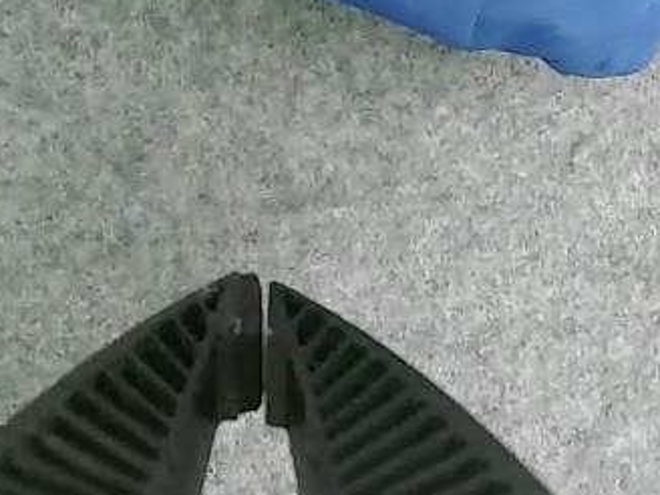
Prompt: How much distance separates the camera from the surface at (25, 31)?
Response: 0.233 m

Prompt: So how far away from us is the surface at (119, 435) in this picture?
Response: 0.100 m

Prompt: Tell me how far into the scene the surface at (272, 226) sits, measured from the camera.
Response: 0.262 m

Prompt: So how far away from us is the surface at (77, 449) in this picture?
Response: 0.095 m

Prompt: Next, the distance between the surface at (270, 21) and the surface at (548, 481).
Response: 0.174 m

Prompt: I need to know: is the surface at (270, 21) nearer the camera than the surface at (548, 481) is? (Y/N)
Response: Y

